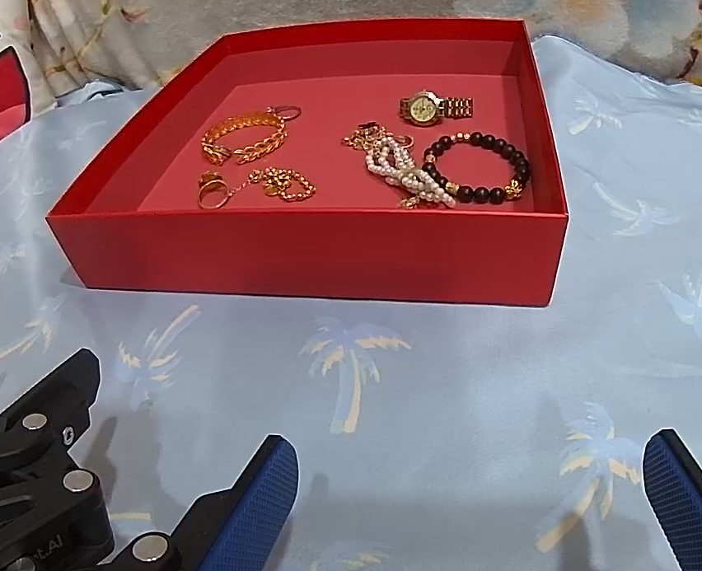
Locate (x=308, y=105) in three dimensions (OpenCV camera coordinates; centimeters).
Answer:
(-3.6, -13.3, 36.3)

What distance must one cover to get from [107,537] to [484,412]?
12.8cm

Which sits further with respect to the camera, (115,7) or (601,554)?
(115,7)

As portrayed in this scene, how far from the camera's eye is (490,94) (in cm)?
34.2

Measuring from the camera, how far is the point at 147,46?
0.496 m

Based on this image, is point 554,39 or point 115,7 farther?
point 115,7

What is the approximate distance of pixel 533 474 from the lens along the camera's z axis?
0.485 feet

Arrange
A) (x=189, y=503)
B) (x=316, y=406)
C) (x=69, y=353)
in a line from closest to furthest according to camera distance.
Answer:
(x=189, y=503)
(x=316, y=406)
(x=69, y=353)

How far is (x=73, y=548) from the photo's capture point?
0.270 ft

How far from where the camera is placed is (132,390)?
19.6 cm

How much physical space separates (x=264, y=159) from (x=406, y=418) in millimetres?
206

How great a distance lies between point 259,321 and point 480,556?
13.2 cm

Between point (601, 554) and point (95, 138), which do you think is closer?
point (601, 554)

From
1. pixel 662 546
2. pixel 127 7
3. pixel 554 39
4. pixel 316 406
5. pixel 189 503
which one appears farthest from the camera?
pixel 127 7

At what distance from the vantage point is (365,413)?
176 millimetres

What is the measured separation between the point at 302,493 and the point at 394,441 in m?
0.036

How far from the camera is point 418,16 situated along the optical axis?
1.355 feet

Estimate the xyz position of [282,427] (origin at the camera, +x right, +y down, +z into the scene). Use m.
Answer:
(-0.026, 0.049, 0.176)

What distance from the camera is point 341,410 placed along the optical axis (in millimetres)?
178

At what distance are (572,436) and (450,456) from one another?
43 mm

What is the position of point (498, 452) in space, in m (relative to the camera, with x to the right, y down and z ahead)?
(0.047, 0.055, 0.156)

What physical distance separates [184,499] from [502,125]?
0.916 ft

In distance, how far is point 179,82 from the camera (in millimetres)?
330
